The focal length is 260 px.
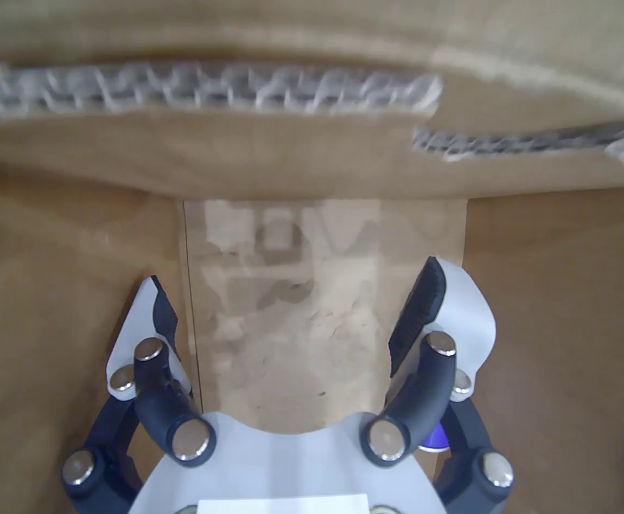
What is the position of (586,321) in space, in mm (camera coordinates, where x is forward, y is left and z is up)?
(131, -141, -34)

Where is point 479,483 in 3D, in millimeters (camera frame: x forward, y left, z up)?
(64, -41, -56)

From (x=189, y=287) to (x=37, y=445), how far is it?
11.9 cm

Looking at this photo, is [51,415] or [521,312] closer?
[51,415]

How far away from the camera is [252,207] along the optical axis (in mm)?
185

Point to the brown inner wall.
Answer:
[69,288]

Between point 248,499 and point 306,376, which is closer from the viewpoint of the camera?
point 248,499

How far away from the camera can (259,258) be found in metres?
0.19

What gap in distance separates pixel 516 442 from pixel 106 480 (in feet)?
0.74

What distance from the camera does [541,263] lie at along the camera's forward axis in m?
0.16

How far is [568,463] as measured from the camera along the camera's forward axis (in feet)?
0.45

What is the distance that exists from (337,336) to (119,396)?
159 mm

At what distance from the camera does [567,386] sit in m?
0.14

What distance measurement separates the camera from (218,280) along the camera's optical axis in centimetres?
18.9

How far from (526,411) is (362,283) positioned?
13.1 centimetres

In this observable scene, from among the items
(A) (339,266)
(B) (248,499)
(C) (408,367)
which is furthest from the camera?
(A) (339,266)

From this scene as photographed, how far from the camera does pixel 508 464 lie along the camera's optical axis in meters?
0.07

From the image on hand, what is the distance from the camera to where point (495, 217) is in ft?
0.61
